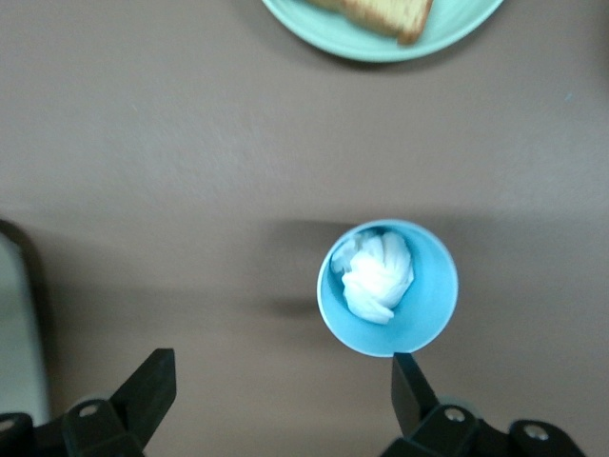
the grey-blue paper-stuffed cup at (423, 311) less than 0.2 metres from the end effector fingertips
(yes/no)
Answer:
yes
